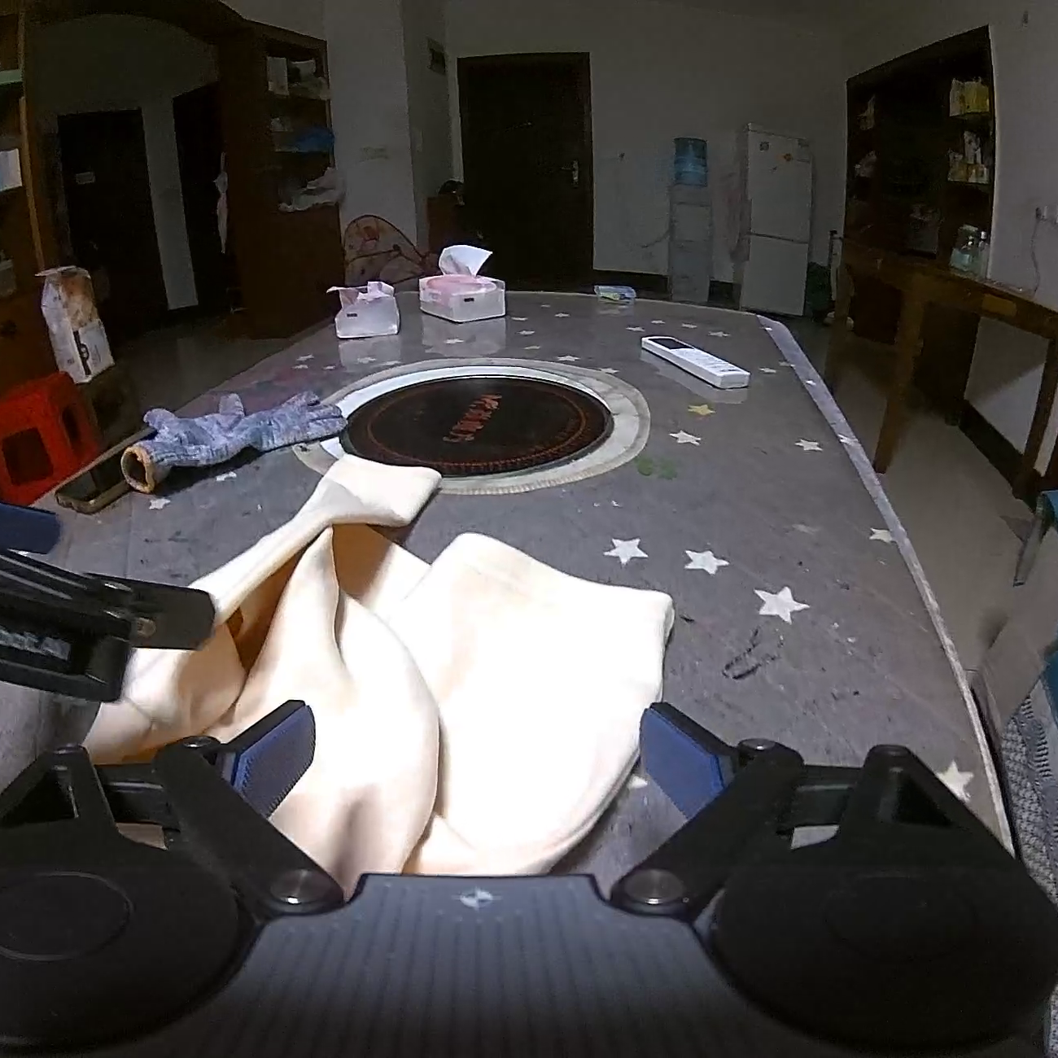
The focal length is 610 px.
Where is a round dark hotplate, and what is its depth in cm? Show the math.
Pixel: (483, 424)
Edges: (347, 426), (611, 426)
Size in the image = 611 - 347 = 264 px
True size: about 23.0 cm
Distance = focal length * true size / size in the image = 610 * 23.0 / 264 = 53.1 cm
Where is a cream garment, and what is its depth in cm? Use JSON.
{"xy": [478, 692], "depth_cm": 25.0}
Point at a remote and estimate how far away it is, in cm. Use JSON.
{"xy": [718, 373], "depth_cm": 56.6}
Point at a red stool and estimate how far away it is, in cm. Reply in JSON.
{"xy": [39, 427], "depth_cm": 153.6}
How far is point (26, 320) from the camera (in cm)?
164.7
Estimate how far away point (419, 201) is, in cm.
374.3
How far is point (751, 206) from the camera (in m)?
3.397
